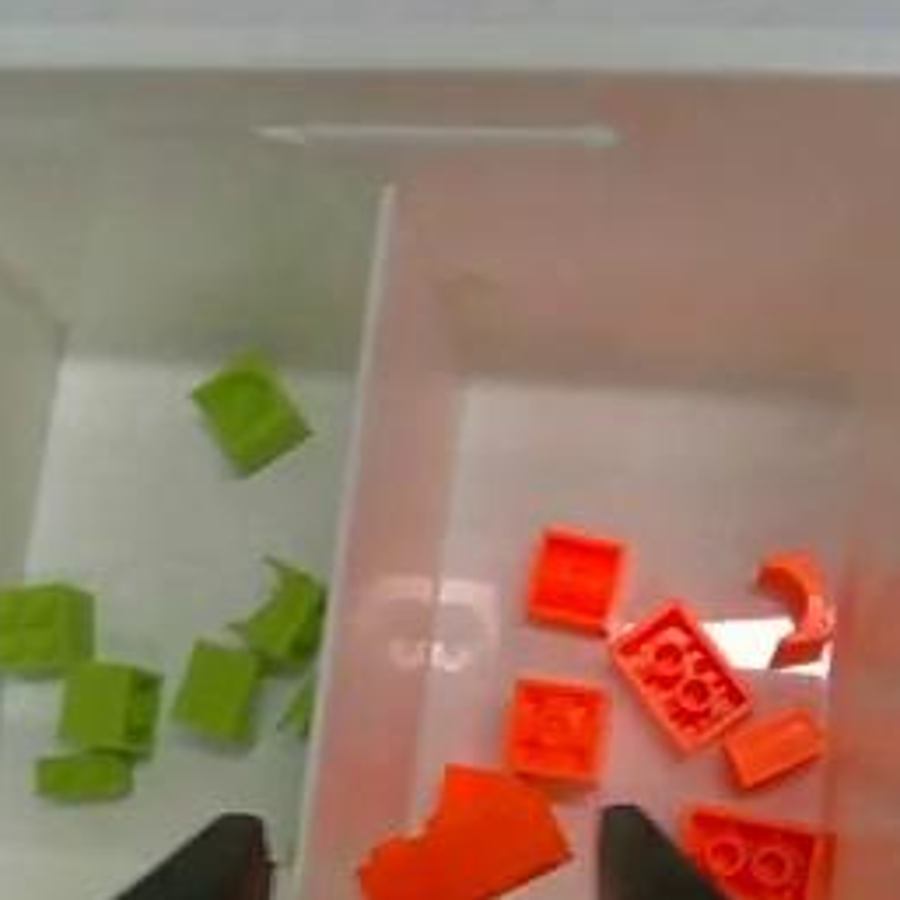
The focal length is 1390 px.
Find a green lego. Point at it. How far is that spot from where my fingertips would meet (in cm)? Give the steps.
Where the fingertips would meet: pixel (431, 841), depth ≈ 14.9 cm
Green lego: pixel (257, 425), depth ≈ 26.6 cm
Forward = object depth - fingertip depth = 26.6 - 14.9 = 11.7 cm
Right of the fingertips ≈ -3.8 cm
Down from the fingertips ≈ -6.5 cm
Straight-line distance = √(forward² + right² + down²) = √(11.7² + (-3.8)² + (-6.5)²) = 13.9 cm
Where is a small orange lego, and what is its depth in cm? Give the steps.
Position in the image: (779, 740)
Opposite edges: (733, 765), (822, 724)
Apparent size = √((822 - 733)² + (765 - 724)²) = 98 px
True size ≈ 1.7 cm
Distance from the camera = focal length × true size / apparent size = 1390 × 1.7 / 98 = 24.1 cm
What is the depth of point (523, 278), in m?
0.235
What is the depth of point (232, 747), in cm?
26.7
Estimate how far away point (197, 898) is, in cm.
11.6
